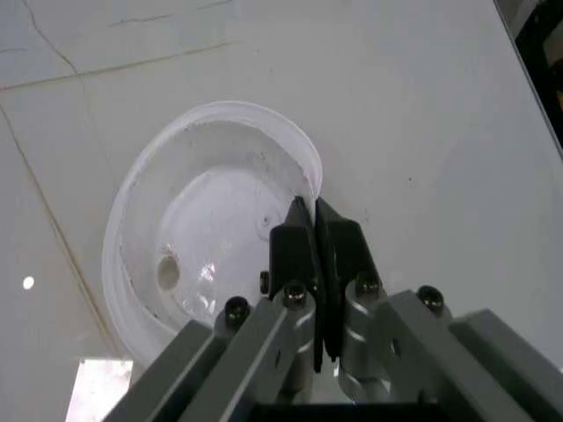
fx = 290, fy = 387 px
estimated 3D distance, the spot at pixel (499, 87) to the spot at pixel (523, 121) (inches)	0.9
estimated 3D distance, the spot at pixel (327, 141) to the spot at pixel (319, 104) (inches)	0.9
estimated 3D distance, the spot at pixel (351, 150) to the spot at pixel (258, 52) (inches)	3.3
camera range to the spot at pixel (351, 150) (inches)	6.3
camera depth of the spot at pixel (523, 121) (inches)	6.6
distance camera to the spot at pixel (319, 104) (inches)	6.8
